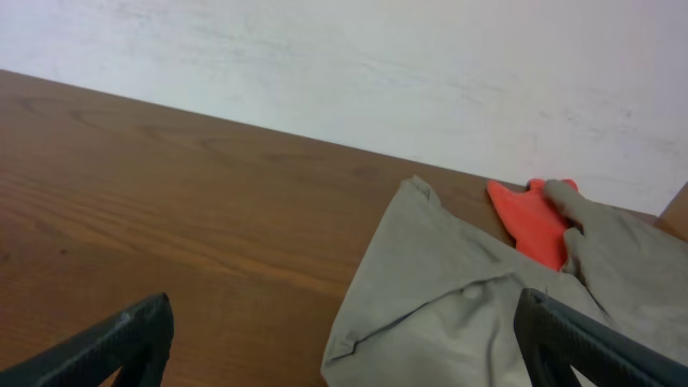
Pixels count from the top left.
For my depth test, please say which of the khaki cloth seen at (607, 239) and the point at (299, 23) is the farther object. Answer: the point at (299, 23)
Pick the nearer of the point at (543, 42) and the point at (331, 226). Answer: the point at (331, 226)
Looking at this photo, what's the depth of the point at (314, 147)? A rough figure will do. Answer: 23 inches
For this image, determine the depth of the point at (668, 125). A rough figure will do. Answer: 20 inches
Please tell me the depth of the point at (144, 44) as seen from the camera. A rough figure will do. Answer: 22 inches
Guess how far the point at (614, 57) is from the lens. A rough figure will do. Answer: 19 inches
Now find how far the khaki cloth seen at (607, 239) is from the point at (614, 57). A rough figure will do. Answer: 10 inches
